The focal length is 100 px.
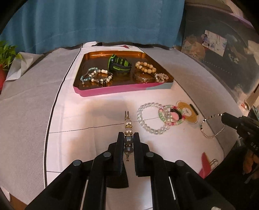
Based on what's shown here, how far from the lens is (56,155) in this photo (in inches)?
4.18

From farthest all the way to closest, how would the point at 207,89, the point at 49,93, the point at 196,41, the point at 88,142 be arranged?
the point at 196,41 > the point at 207,89 > the point at 49,93 > the point at 88,142

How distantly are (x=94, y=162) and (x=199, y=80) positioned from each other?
42.0cm

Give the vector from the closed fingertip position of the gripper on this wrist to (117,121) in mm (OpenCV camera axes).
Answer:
(-17, -16, 28)

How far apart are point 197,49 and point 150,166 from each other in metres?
0.691

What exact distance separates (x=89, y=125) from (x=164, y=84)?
0.594 feet

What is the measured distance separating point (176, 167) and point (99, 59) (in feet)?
1.250

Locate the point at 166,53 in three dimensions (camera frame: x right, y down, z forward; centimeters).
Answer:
(21.3, -31.7, 47.3)

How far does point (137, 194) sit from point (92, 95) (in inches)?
7.34

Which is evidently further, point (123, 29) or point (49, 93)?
point (123, 29)

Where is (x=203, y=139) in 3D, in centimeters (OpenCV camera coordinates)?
(14.3, 5.7, 14.5)

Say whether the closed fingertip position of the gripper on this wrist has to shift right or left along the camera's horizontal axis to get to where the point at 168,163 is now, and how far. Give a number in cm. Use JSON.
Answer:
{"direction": "right", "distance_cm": 3.3}

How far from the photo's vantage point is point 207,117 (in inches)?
7.23

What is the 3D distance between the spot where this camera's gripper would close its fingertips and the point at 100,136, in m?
0.043

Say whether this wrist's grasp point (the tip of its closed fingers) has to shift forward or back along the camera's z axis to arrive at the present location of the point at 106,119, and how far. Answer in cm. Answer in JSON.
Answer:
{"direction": "forward", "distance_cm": 2.8}

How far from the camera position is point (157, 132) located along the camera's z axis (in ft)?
0.497

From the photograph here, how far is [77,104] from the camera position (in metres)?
0.173

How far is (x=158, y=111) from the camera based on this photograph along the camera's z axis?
0.180m

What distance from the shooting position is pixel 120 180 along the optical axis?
3.95 inches

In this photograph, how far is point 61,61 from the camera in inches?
12.63

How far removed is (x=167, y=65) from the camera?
345mm

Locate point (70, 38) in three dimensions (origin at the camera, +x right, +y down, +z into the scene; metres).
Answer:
(-0.308, -0.381, 0.359)

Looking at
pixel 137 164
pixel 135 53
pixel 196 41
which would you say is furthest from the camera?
pixel 196 41

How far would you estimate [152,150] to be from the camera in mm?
131

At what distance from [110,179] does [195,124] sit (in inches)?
7.08

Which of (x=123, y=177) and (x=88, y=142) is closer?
(x=123, y=177)

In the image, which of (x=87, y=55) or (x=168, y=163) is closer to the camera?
(x=168, y=163)
